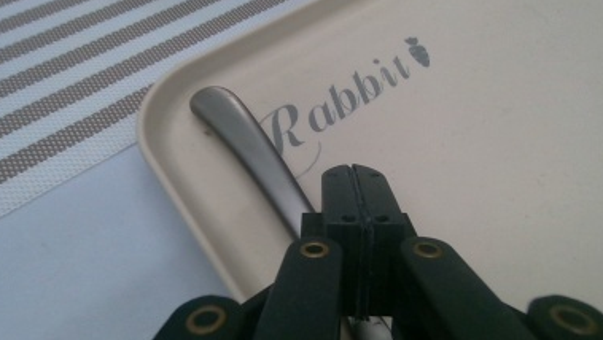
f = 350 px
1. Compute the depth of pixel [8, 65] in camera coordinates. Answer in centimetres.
16.7 centimetres
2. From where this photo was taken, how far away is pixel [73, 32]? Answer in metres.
0.178 metres
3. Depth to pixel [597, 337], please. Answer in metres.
0.049 metres
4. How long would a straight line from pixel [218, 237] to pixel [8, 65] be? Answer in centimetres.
14.1 centimetres
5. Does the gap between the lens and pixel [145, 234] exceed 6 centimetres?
Yes
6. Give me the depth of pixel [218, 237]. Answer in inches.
4.5 inches
